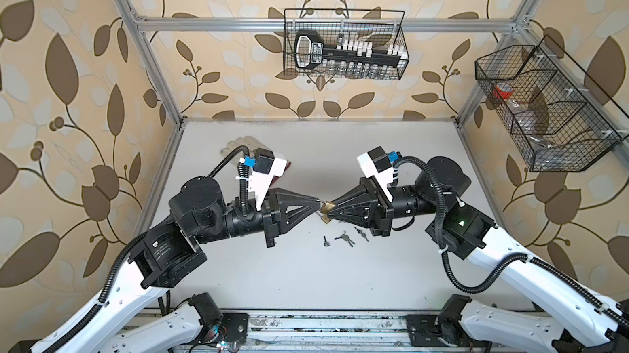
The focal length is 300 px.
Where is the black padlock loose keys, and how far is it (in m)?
(346, 237), 0.908 m
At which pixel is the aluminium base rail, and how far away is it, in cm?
(278, 341), 73.9 cm
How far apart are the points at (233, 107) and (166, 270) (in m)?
0.872
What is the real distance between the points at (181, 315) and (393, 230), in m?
0.471
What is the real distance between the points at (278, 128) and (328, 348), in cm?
78.1
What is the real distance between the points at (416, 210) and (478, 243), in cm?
10.2
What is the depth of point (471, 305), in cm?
64.1
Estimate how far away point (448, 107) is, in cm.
122.4
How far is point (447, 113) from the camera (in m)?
1.249
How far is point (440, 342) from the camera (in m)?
0.730
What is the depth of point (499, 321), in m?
0.568
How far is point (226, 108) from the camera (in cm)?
122.8
